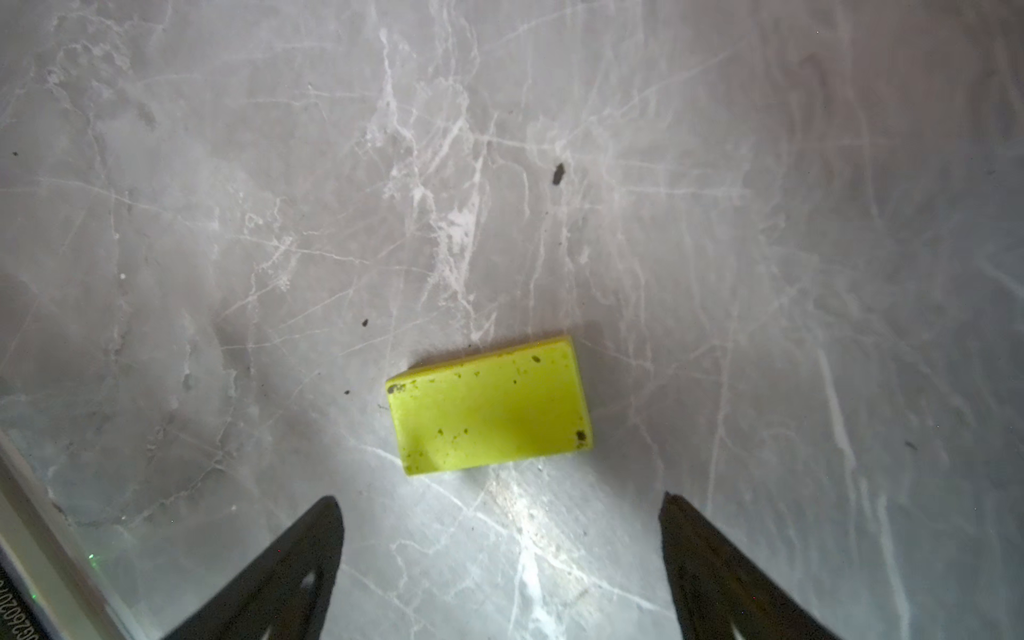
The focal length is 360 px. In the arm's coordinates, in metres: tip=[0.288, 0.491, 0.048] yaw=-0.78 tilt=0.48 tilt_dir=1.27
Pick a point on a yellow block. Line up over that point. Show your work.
Yellow block: at (496, 407)
Going straight down, the gripper lands at: (517, 464)
Offset right in the picture: about -0.004 m
Offset up in the picture: about 0.023 m
Picture right, in the arm's axes = (cos(yaw), sin(yaw)) = (cos(-0.78), sin(-0.78)) = (0.711, -0.703)
Picture up, in the arm's axes = (-sin(yaw), cos(yaw)) = (0.703, 0.711)
Move = offset right * picture right + offset up * picture up = -0.004 * (0.711, -0.703) + 0.023 * (0.703, 0.711) = (0.013, 0.019) m
Target = tip + move = (0.288, 0.491) + (0.013, 0.019) = (0.301, 0.510) m
Distance to move = sqrt(0.013^2 + 0.019^2) = 0.023 m
Lined up to begin with (within 0.02 m)? 0.023 >= 0.02, so no
